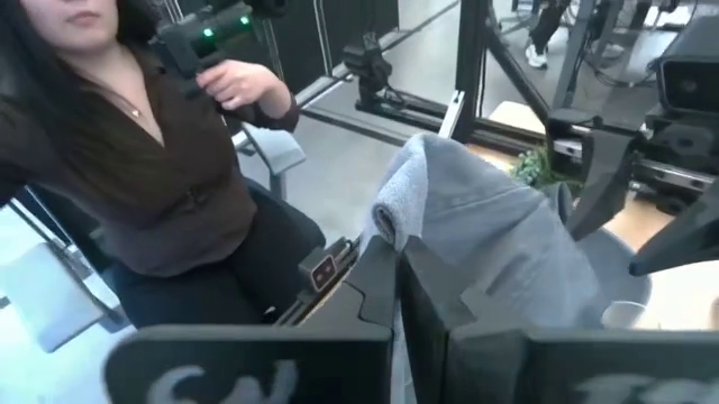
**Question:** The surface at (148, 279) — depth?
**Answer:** About 68.0 cm.

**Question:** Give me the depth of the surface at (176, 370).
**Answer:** About 3.6 cm.

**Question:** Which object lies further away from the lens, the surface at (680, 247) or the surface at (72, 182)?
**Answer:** The surface at (72, 182).

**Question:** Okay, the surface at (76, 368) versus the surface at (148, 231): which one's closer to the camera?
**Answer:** The surface at (148, 231).

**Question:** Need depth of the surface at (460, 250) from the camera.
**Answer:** About 15.9 cm.

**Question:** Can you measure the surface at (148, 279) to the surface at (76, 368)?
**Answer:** About 83.5 cm.

